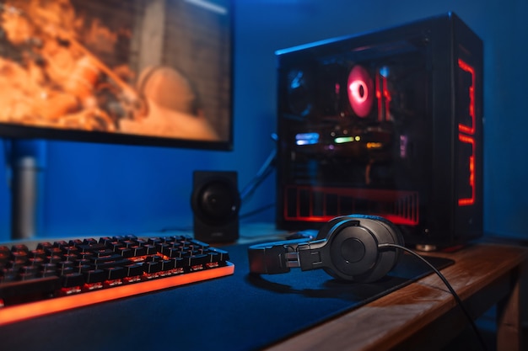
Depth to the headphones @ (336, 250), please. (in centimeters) ~75.8 cm
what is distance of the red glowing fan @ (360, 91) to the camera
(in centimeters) ~103.3 cm
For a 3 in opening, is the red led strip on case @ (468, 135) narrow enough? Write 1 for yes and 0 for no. 1
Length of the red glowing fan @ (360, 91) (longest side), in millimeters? ~98 mm
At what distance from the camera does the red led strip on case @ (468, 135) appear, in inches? ~41.8 in
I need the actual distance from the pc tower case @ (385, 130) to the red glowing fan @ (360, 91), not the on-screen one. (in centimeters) ~9.7 cm
